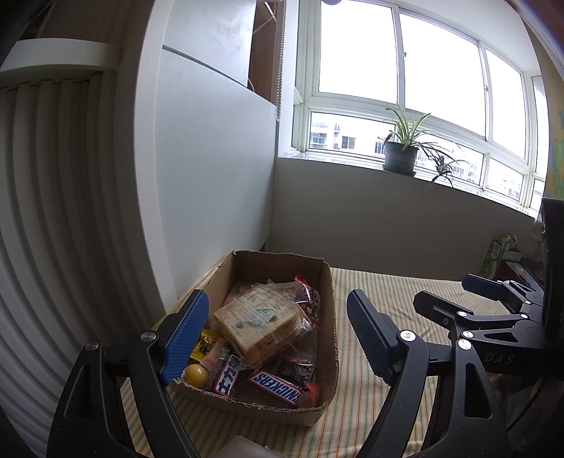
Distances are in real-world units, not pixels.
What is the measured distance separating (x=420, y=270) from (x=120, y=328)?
42.09 inches

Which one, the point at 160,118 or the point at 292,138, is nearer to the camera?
the point at 160,118

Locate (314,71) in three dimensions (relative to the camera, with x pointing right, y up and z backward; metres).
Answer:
(0.255, 1.127, -1.180)

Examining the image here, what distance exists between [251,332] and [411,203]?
787 millimetres

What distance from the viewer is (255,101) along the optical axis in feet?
1.645

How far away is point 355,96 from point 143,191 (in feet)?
4.958

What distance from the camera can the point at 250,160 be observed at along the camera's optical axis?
0.551m

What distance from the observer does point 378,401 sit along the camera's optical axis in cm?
17.3

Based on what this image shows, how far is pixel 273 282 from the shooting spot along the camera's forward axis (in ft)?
1.245

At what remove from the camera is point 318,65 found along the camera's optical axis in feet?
3.789

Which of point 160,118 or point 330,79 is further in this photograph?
point 330,79

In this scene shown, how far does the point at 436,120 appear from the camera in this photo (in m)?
1.117

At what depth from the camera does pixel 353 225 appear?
815 millimetres

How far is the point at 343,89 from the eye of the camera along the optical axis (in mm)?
1221

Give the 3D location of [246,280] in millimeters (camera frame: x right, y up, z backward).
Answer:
(-57, -85, -386)

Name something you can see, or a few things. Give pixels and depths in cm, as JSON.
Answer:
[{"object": "wrapped sandwich", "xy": [257, 324], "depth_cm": 22.2}, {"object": "yellow ball-shaped candy", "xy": [196, 375], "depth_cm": 18.4}, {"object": "shallow cardboard box", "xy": [326, 338], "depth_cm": 22.9}]

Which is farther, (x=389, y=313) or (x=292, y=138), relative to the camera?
(x=292, y=138)

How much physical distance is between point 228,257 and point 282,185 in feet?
1.743
